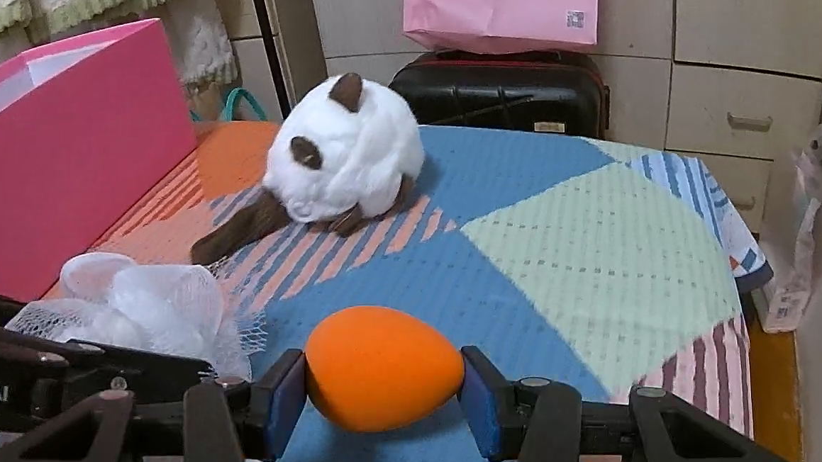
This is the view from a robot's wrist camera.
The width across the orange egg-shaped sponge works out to 0.040 meters.
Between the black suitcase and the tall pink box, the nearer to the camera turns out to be the tall pink box.
